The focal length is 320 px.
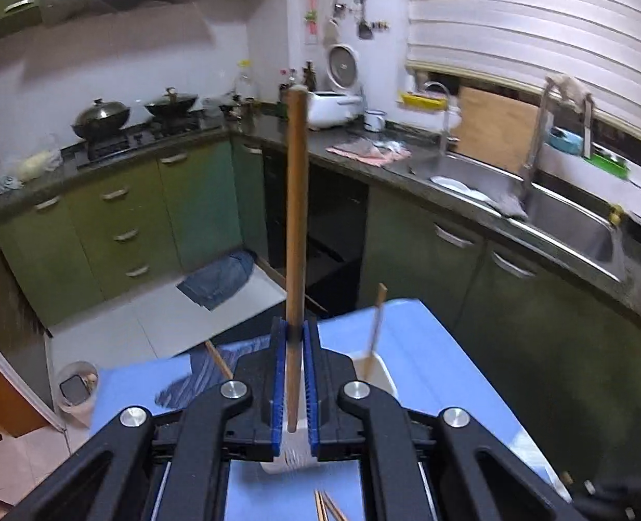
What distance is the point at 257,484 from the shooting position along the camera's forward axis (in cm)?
32.5

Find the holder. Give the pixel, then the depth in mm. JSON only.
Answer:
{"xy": [379, 369], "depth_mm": 306}

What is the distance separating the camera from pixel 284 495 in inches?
12.40

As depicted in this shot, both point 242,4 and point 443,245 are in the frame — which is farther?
point 242,4

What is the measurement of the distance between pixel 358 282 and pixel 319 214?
30.0cm

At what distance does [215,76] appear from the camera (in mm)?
1762

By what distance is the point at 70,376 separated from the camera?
94.3 cm

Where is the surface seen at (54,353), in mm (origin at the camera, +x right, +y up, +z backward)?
(-1368, -507, -1185)

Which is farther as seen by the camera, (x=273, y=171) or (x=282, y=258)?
(x=282, y=258)

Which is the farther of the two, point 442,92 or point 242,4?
point 242,4

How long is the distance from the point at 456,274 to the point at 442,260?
2.32 inches

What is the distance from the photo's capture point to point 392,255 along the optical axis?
1.024 meters

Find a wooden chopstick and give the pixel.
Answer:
[297, 221]

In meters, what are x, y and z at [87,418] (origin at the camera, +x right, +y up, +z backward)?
(-0.876, -0.624, -0.874)

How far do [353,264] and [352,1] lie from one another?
4.309ft

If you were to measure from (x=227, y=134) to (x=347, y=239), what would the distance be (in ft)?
2.796

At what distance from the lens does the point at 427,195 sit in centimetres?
83.3

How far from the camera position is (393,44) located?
1.217m

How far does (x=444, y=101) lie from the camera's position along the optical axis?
120.0 centimetres
